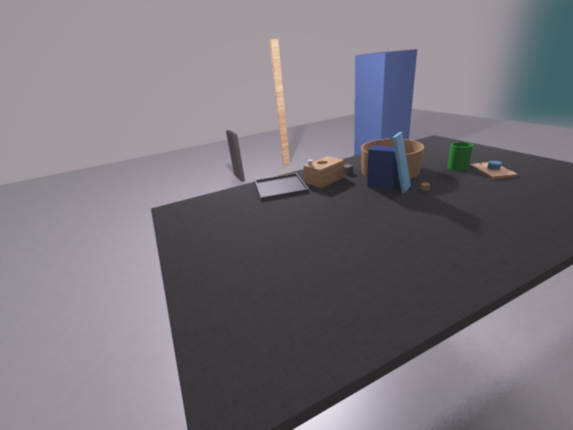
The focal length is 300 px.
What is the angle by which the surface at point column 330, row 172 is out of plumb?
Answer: 0 degrees.
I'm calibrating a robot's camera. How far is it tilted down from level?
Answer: 28 degrees.
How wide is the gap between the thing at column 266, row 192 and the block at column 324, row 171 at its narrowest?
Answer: 1.0 centimeters.
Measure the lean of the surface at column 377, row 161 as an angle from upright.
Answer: 0 degrees.
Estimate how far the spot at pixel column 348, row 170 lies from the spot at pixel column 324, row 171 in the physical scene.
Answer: 15.2 centimeters.
